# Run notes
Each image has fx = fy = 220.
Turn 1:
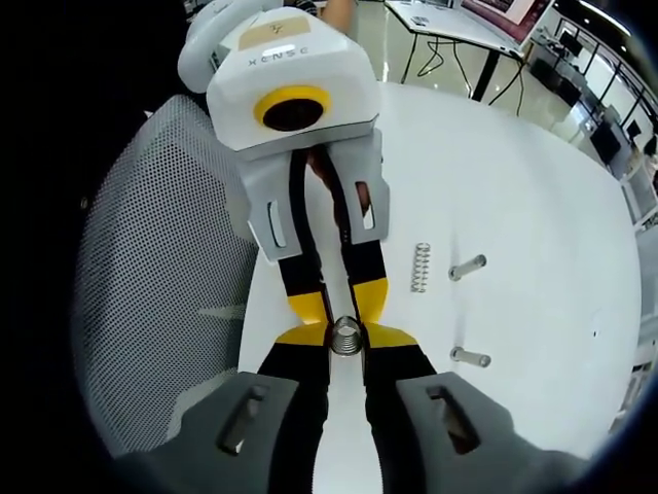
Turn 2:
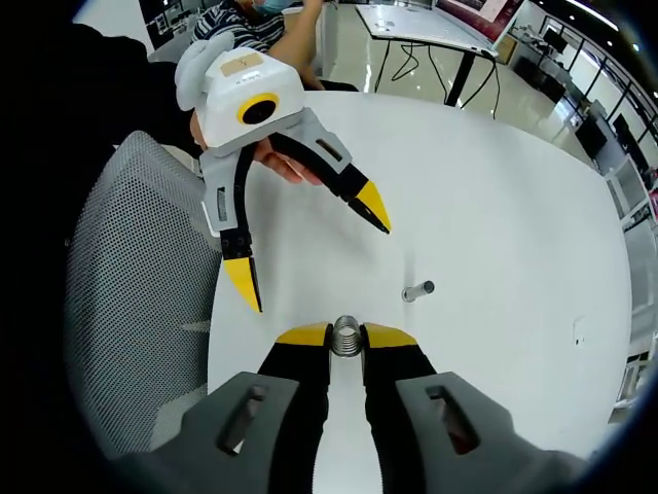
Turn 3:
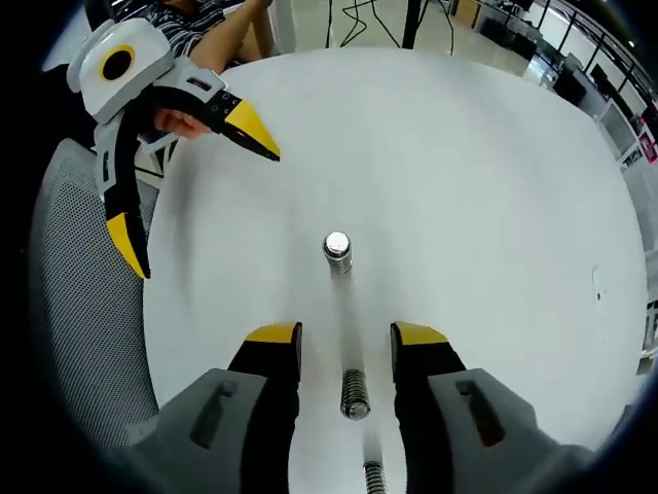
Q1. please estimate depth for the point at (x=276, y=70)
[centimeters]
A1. 28.2

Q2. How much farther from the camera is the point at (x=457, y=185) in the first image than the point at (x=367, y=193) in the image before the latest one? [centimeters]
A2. 9.5

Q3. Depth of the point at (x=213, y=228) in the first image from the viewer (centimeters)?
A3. 21.3

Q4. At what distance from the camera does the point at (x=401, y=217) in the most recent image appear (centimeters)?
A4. 18.5

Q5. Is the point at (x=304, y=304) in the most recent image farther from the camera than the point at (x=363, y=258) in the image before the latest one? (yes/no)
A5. No.

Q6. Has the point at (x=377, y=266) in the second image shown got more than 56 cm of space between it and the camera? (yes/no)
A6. No.

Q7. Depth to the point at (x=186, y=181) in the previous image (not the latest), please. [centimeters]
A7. 21.3

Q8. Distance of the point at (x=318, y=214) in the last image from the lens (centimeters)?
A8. 18.7

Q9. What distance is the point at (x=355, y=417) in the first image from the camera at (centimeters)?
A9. 16.3

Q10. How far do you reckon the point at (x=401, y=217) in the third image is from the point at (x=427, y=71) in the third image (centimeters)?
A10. 29.3

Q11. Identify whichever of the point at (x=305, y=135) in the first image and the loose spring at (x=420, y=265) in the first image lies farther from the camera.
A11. loose spring at (x=420, y=265) in the first image

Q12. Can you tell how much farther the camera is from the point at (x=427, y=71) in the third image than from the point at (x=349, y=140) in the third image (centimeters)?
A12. 4.8

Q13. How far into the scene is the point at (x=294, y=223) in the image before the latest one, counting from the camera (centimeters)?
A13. 26.6

